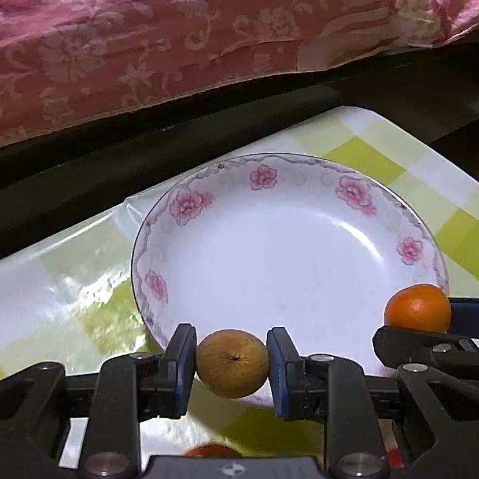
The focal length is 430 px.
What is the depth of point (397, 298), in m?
0.178
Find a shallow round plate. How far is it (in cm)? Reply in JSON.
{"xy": [290, 195], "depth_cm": 30.1}
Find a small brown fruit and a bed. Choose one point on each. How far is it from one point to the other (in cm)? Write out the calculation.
Small brown fruit: pixel (232, 364), depth ≈ 13.5 cm
Bed: pixel (125, 24), depth ≈ 25.0 cm
Gap across the image ≈ 19.0 cm
Depth gap = 25.0 - 13.5 = 11.5 cm
Total distance = sqrt(gap across the image^2 + depth gap^2) = sqrt(19.0^2 + 11.5^2) = 22.2 cm
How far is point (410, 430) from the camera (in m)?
0.080
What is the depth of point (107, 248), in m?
0.272
